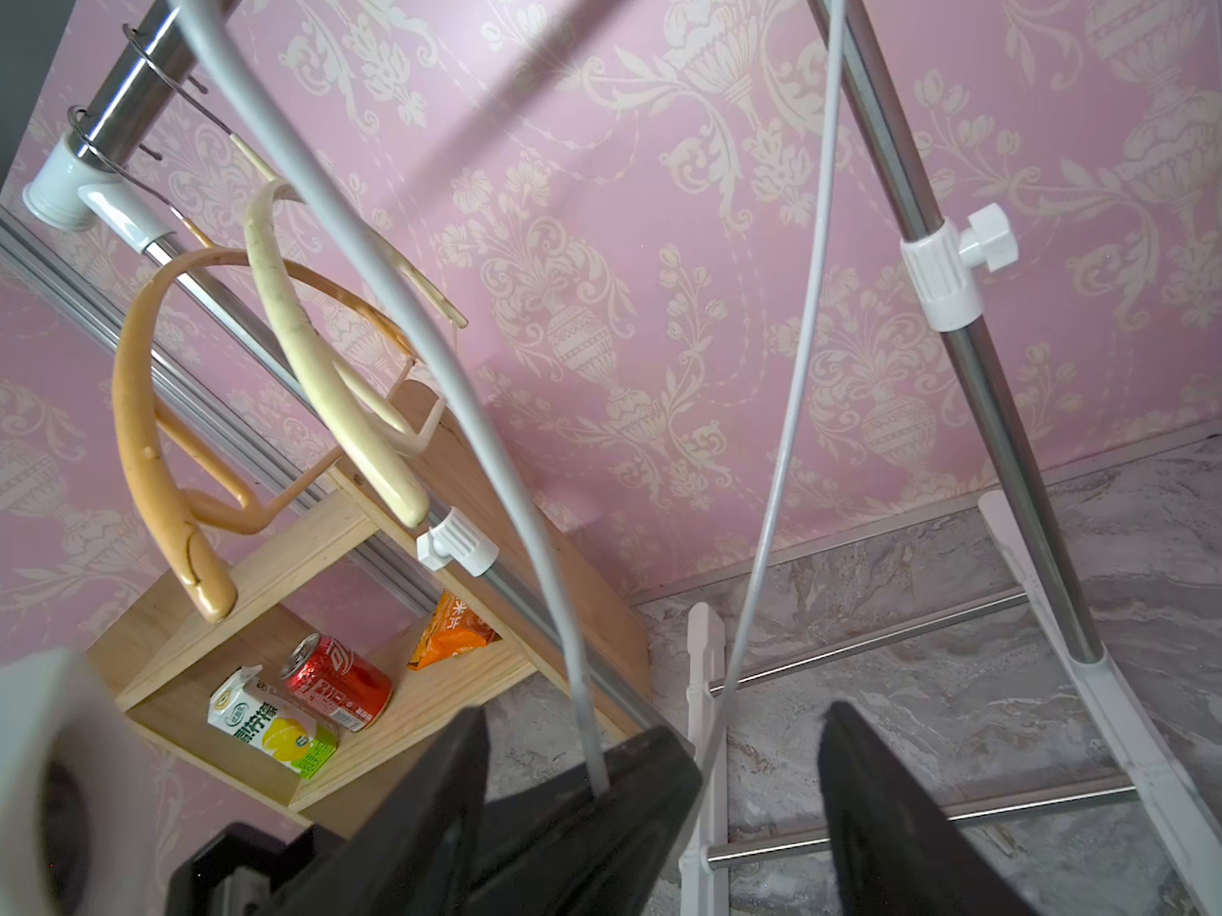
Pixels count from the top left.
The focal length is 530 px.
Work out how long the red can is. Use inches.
Around 4.7 inches, longest side.
